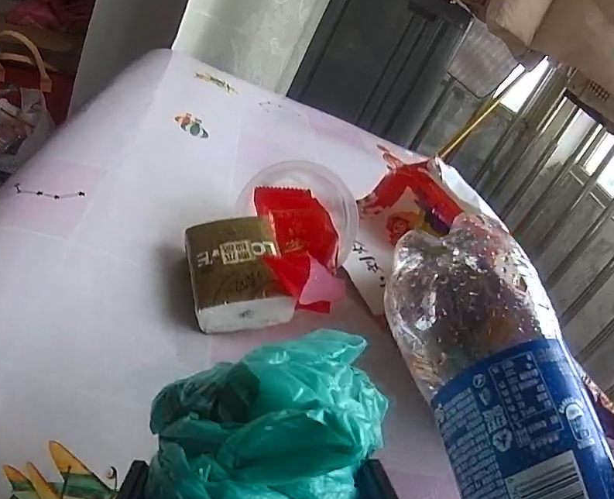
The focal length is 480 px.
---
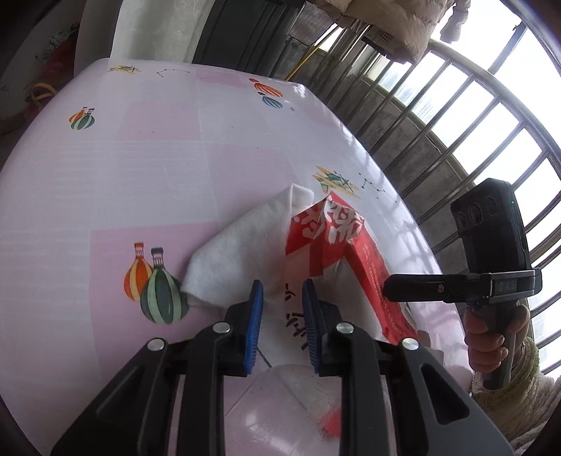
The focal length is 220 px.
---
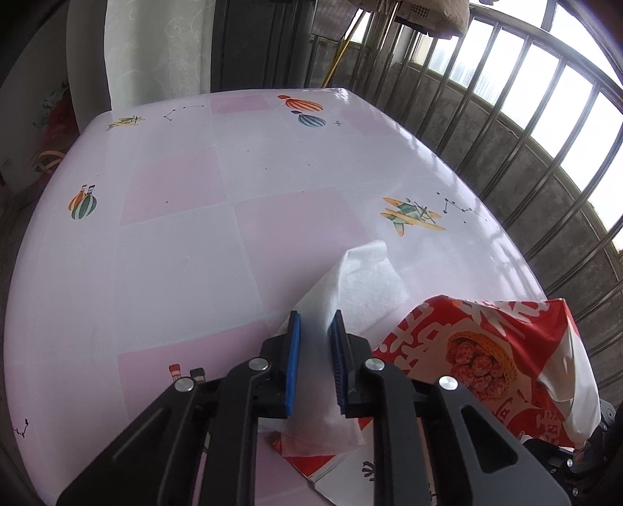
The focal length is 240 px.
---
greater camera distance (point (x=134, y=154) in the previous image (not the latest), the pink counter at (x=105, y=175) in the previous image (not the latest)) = point (x=134, y=154) in the previous image (not the latest)
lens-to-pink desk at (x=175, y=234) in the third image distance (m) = 0.149
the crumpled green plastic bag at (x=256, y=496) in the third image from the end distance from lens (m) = 0.086
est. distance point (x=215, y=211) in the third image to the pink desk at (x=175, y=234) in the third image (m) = 0.036
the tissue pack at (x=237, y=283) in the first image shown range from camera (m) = 0.258
